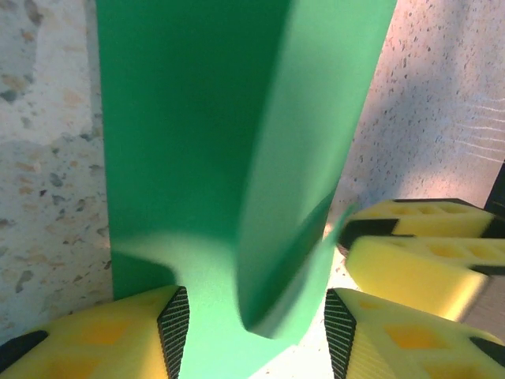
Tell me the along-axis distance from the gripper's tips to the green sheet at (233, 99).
1.9 cm or so.
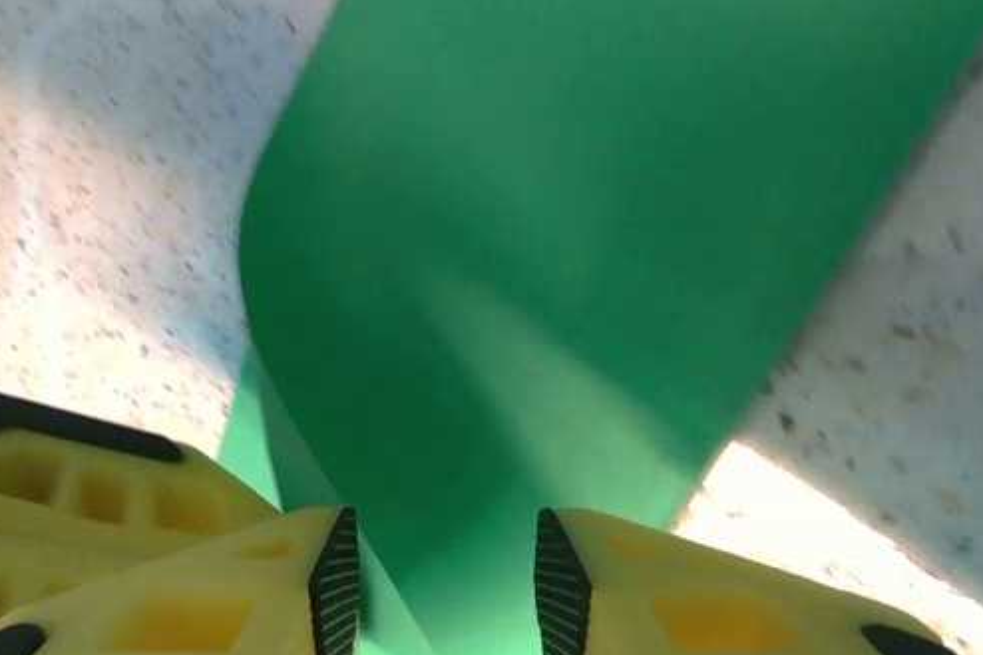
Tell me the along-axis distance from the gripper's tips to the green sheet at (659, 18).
3.9 cm or so.
